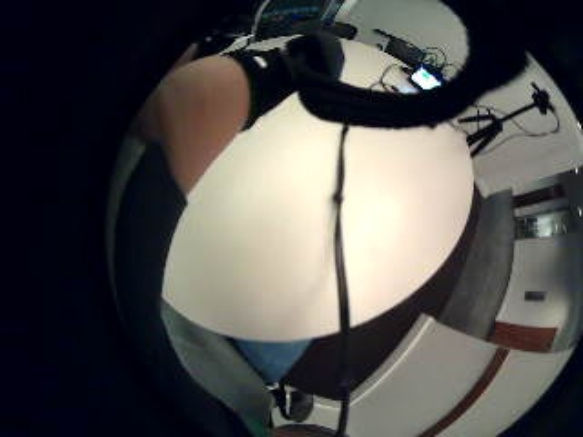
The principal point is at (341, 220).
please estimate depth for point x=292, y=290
about 16.3 centimeters

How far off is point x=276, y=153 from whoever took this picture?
about 17.8 centimeters

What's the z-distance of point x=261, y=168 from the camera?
about 17.1 centimeters

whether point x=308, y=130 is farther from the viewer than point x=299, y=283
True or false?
true

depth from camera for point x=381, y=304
about 18.4 centimeters

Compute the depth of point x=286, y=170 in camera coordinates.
about 17.9 centimeters

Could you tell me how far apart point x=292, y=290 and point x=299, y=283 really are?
about 1.3 centimeters

